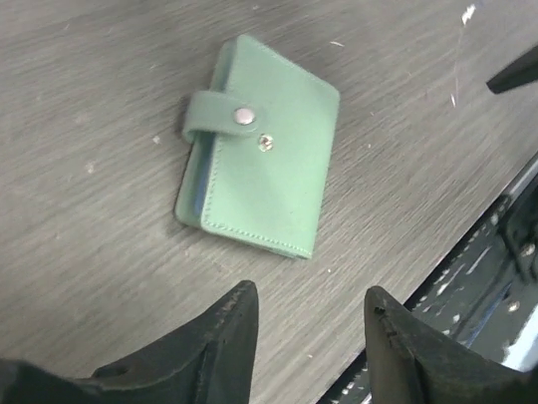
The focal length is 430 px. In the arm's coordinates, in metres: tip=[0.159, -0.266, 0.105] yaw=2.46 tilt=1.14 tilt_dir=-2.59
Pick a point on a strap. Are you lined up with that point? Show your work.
Strap: pixel (212, 112)
Where the gripper would land if lowered vertically: (207, 299)
Gap right in the picture ≈ -0.014 m
Gap up in the picture ≈ 0.087 m
Picture right, in the arm's axes = (cos(yaw), sin(yaw)) = (cos(2.46), sin(2.46)) = (-0.777, 0.630)
Picture up, in the arm's axes = (-sin(yaw), cos(yaw)) = (-0.630, -0.777)
Move = gap right × picture right + gap up × picture up = -0.014 × (-0.777, 0.630) + 0.087 × (-0.630, -0.777) = (-0.044, -0.076) m
Goal = tip + move = (0.159, -0.266) + (-0.044, -0.076) = (0.115, -0.342) m
Length of the move = √((-0.044)² + (-0.076)²) = 0.088 m
Lined up (within 0.02 m)? 0.088 ≥ 0.02, so no
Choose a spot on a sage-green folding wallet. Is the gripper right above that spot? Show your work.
Sage-green folding wallet: pixel (262, 119)
Where the gripper would land if lowered vertically: (207, 299)
Gap right in the picture ≈ 0.015 m
Gap up in the picture ≈ 0.092 m
Picture right, in the arm's axes = (cos(yaw), sin(yaw)) = (cos(2.46), sin(2.46)) = (-0.777, 0.630)
Picture up, in the arm's axes = (-sin(yaw), cos(yaw)) = (-0.630, -0.777)
Move = gap right × picture right + gap up × picture up = 0.015 × (-0.777, 0.630) + 0.092 × (-0.630, -0.777) = (-0.070, -0.062) m
Goal = tip + move = (0.159, -0.266) + (-0.070, -0.062) = (0.089, -0.328) m
Length of the move = √((-0.070)² + (-0.062)²) = 0.094 m
Lined up (within 0.02 m)? 0.094 ≥ 0.02, so no
